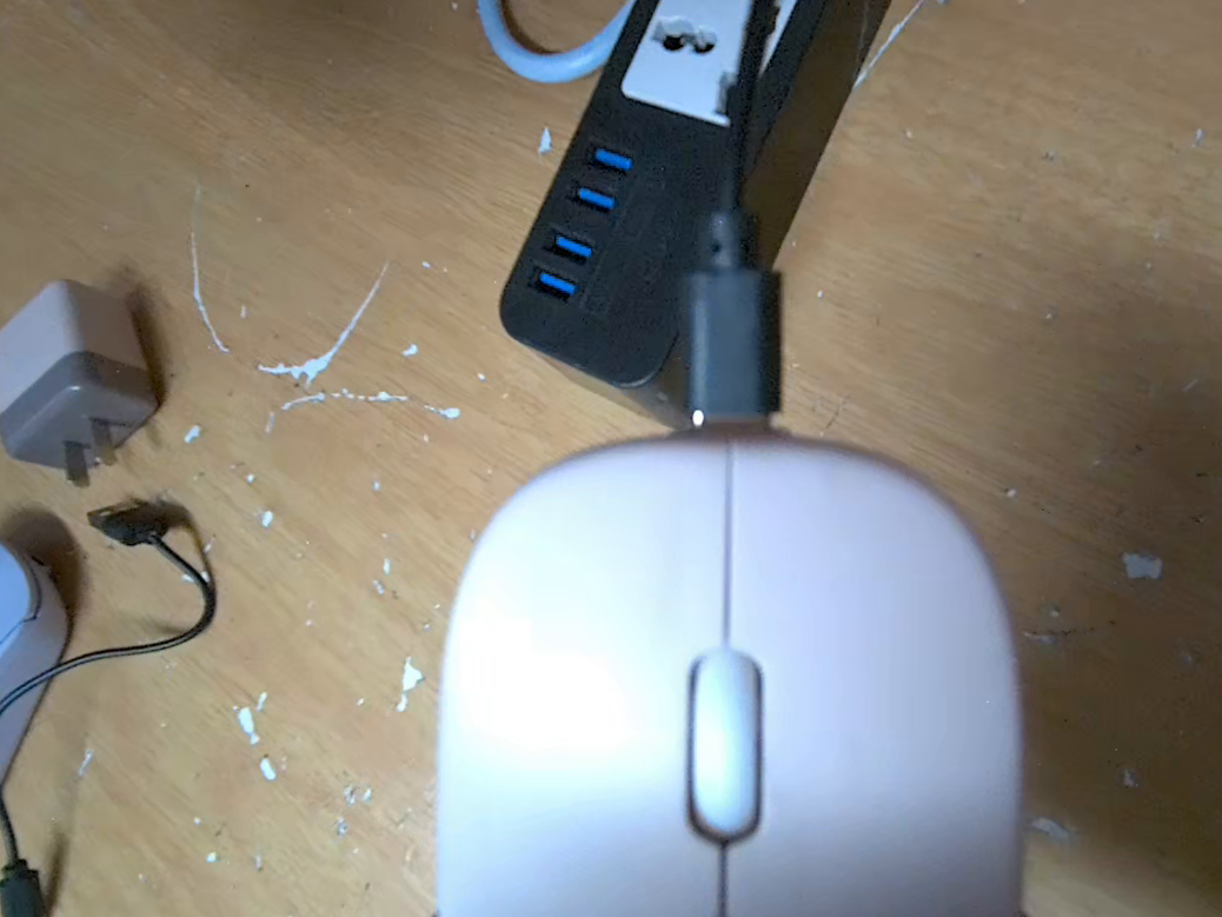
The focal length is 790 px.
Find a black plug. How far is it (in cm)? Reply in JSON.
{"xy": [19, 881], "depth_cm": 24.0}
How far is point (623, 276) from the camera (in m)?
0.182
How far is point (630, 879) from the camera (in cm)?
6.9
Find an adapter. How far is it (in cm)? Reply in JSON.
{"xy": [74, 394], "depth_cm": 24.8}
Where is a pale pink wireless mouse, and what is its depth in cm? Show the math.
Pixel: (734, 684)
Edge pixels: (438, 816), (1020, 816)
Apparent size = 1020 - 438 = 582 px
True size: about 5.1 cm
Distance = focal length * true size / apparent size = 790 * 5.1 / 582 = 6.9 cm
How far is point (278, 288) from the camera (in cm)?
26.1
